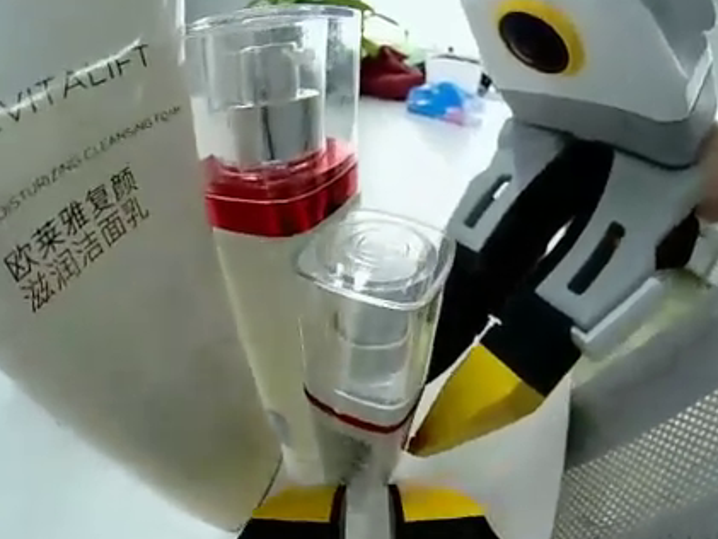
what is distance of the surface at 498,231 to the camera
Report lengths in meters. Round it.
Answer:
approx. 0.12 meters
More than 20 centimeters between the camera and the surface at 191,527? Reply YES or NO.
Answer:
NO
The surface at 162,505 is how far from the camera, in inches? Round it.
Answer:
approx. 5 inches
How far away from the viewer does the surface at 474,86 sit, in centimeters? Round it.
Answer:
approx. 64 centimeters
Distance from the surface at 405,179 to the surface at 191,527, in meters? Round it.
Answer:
approx. 0.38 meters
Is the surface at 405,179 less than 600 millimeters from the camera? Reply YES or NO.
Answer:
YES
